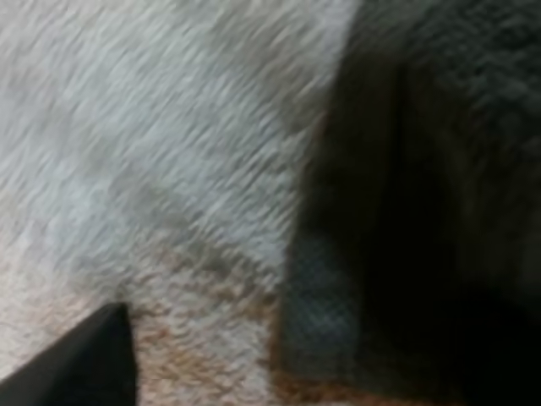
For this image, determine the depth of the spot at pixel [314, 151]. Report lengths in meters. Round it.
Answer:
The camera is 0.12 meters from the spot at pixel [314, 151].
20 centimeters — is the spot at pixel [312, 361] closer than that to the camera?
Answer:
Yep
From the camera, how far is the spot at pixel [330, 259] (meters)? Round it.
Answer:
I'd estimate 0.11 meters.
